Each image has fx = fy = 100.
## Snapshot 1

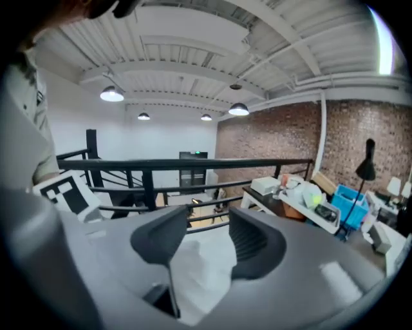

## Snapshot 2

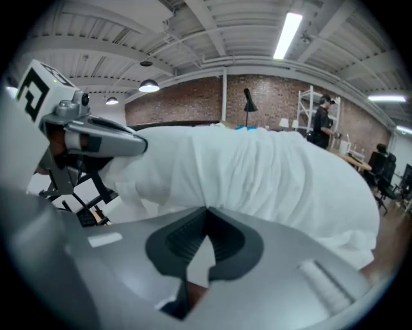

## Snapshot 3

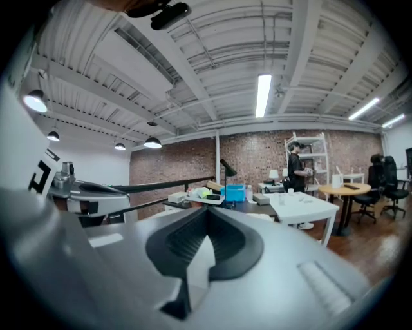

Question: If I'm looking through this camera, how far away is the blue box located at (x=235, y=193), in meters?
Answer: It's about 1.10m away.

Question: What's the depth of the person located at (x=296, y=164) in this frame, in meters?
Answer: Looks like 1.35m.

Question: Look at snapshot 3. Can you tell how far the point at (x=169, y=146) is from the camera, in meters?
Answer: 4.16m from the camera.

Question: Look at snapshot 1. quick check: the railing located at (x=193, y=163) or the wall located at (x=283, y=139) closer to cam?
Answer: The railing is nearer the lens.

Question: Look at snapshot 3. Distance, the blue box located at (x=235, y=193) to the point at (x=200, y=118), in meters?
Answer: I get 2.74m.

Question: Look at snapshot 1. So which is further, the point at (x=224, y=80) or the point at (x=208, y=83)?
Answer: The farther one is the point at (x=208, y=83).

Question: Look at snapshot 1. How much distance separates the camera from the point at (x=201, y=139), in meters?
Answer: Estimated at 6.26m.

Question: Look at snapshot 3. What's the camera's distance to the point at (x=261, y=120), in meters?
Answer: The point at (x=261, y=120) sits about 2.49m away.

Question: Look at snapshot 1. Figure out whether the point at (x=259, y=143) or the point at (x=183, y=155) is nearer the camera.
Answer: The point at (x=259, y=143).

